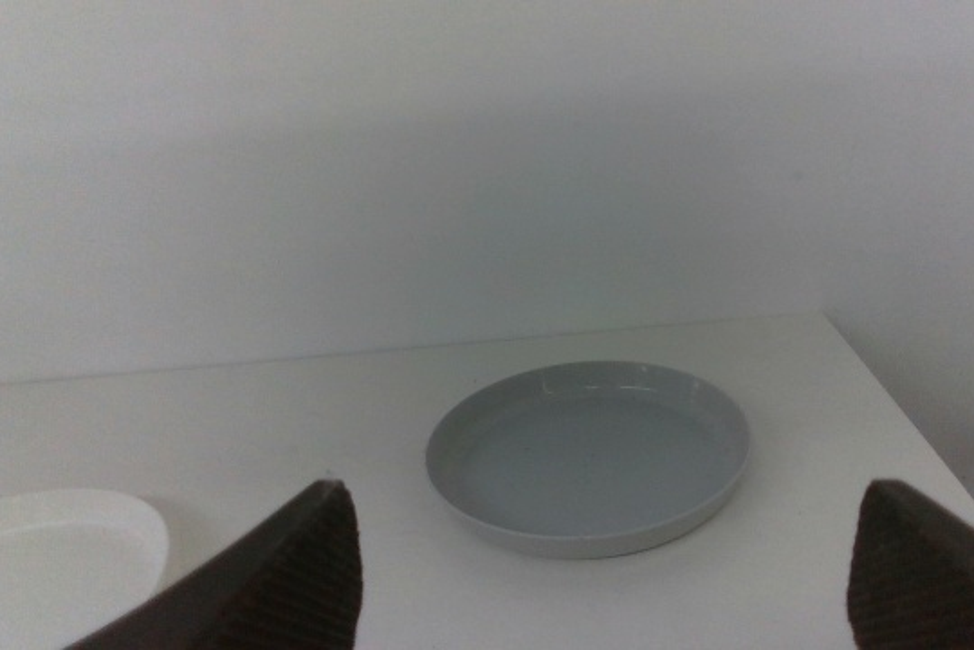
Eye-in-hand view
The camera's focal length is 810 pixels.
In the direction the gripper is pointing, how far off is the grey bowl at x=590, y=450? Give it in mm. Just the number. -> 336
